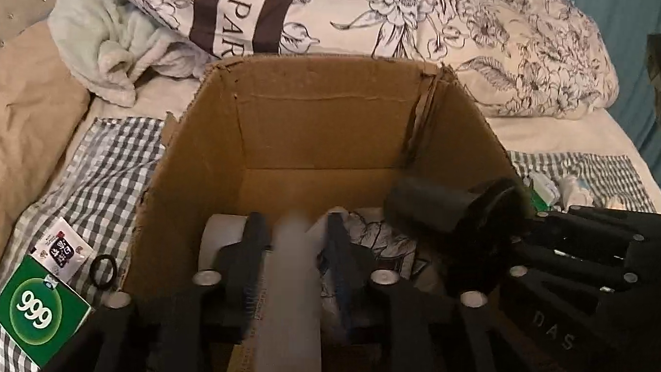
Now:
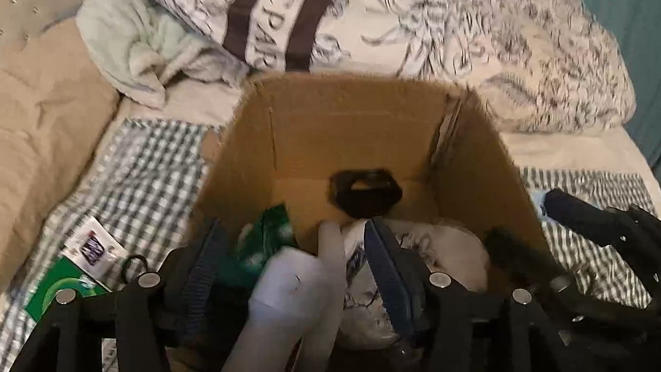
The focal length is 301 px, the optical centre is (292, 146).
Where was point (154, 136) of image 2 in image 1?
[123, 134]
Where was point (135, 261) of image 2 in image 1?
[104, 262]
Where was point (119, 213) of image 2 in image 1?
[88, 213]
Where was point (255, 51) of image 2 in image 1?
[223, 42]
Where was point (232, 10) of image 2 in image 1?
[198, 1]
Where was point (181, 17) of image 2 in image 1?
[149, 12]
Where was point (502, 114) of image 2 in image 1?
[481, 98]
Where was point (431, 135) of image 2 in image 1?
[406, 117]
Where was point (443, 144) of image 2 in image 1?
[420, 126]
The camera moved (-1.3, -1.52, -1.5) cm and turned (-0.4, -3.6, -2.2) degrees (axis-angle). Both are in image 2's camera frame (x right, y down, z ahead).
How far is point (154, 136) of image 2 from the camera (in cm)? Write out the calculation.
Same point in image 1: (123, 134)
Lens distortion: too large to triangulate
Estimated depth ≈ 43.0 cm
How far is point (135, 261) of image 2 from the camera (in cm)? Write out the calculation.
Same point in image 1: (104, 262)
Lens distortion: too large to triangulate
Estimated depth ≈ 28.4 cm
